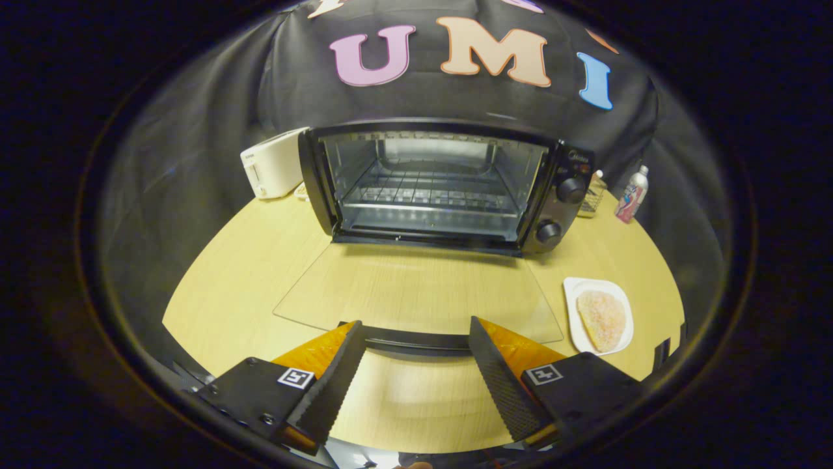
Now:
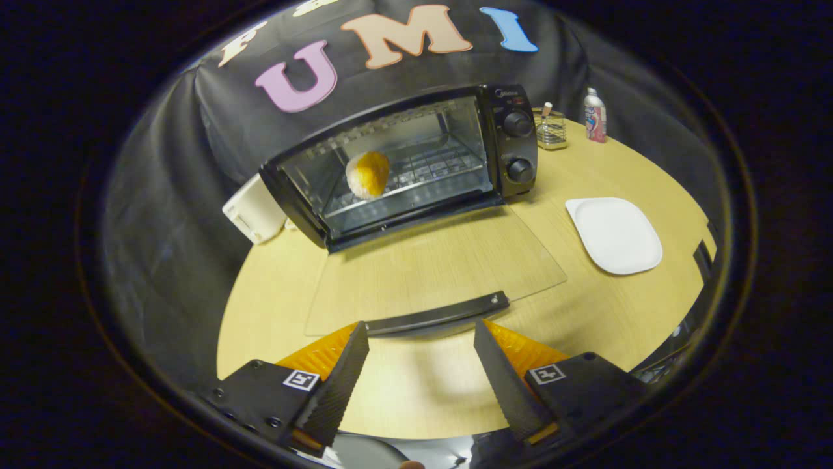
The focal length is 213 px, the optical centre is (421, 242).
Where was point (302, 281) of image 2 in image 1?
[292, 258]
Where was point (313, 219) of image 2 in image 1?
[331, 202]
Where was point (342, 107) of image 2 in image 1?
[398, 98]
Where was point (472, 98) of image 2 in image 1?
[543, 149]
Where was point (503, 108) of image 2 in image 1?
[567, 171]
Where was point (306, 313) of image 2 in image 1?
[284, 293]
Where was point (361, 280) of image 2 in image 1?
[354, 281]
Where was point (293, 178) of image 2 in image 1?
[329, 154]
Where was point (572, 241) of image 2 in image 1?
[562, 310]
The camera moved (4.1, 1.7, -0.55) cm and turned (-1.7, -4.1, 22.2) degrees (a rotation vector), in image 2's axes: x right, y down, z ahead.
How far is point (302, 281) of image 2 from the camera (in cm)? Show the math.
Same point in image 1: (292, 258)
Lens distortion: too large to triangulate
Depth ~ 32.7 cm
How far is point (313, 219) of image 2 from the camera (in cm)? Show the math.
Same point in image 1: (331, 202)
Lens distortion: too large to triangulate
Depth ~ 27.2 cm
